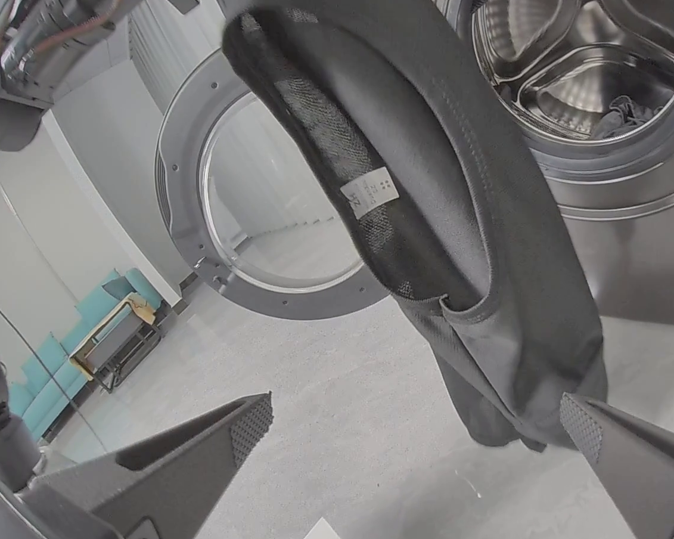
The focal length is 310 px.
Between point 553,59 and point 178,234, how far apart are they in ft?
2.482

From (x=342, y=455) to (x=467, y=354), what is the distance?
0.551 meters

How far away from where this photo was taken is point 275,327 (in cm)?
133.3

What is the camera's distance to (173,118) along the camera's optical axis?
1.300 ft

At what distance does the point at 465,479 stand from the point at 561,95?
30.02 inches

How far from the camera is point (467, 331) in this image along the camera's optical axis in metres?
0.163

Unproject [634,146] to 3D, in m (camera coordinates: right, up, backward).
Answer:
(0.340, 0.141, -0.234)

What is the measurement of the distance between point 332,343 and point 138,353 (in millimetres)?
2334

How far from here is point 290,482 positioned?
0.630 metres

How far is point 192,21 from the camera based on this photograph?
1.646 m

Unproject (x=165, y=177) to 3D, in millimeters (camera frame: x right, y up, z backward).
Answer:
(-267, 132, -446)

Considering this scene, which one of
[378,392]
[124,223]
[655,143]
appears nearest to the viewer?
[655,143]

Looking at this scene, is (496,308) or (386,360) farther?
(386,360)

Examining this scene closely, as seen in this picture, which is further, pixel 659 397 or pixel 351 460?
pixel 351 460

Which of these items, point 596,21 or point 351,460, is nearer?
point 596,21

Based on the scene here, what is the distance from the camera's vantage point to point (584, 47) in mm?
365

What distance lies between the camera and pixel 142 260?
2.849 m

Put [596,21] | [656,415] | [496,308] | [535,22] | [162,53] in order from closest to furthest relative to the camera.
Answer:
[496,308] → [656,415] → [596,21] → [535,22] → [162,53]

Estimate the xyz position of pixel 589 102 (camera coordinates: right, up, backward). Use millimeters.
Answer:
(508, 345, -443)

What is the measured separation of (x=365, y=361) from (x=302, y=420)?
22.3cm

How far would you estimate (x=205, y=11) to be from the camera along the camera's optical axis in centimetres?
147.0

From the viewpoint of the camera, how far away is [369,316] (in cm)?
95.2

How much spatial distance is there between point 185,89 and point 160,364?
211.6 cm
